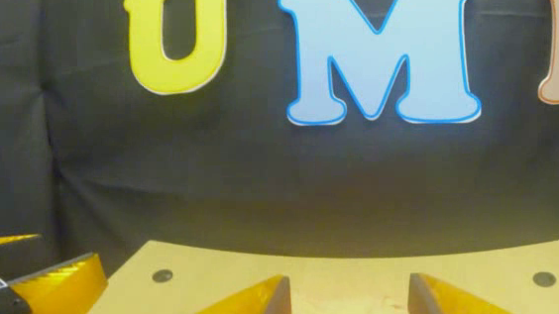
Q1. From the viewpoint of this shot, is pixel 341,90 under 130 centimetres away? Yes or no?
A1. yes

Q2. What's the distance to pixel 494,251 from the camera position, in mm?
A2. ~653 millimetres

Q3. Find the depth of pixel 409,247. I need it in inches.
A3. ~26.6 inches

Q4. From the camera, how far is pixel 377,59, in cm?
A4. ~54.9 centimetres

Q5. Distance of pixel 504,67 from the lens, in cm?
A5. ~47.6 centimetres

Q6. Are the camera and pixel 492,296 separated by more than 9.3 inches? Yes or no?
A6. yes

